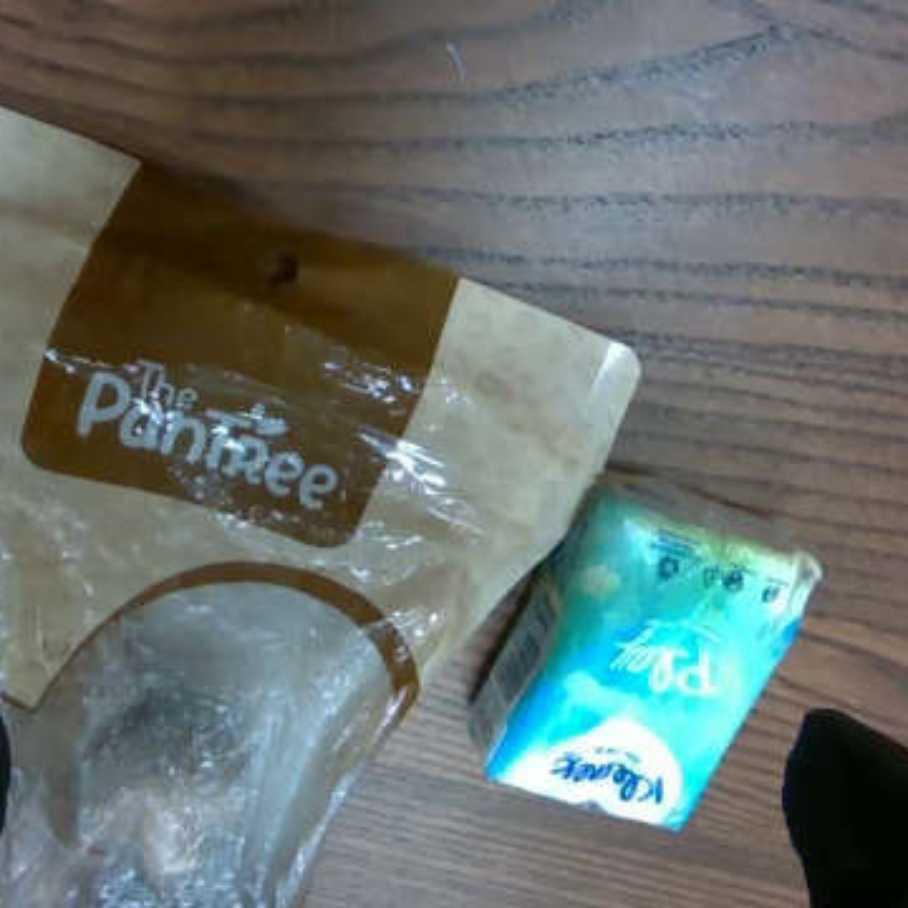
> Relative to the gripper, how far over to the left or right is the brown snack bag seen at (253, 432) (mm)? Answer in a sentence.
Relative to the jaws, the side-to-side position of the brown snack bag seen at (253, 432) is 27 mm to the left.
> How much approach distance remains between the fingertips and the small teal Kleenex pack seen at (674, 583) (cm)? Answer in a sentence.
For the fingertips to be even with the small teal Kleenex pack seen at (674, 583), the arm must advance 7.1 cm.
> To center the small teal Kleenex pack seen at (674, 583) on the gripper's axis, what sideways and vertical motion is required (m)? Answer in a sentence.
In gripper coordinates, pointing the fingers straight at the small teal Kleenex pack seen at (674, 583) calls for a shift of 0.060 m to the right and 0.027 m down.
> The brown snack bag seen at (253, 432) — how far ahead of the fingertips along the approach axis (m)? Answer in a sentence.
For the fingertips to be even with the brown snack bag seen at (253, 432), the arm must advance 0.080 m.
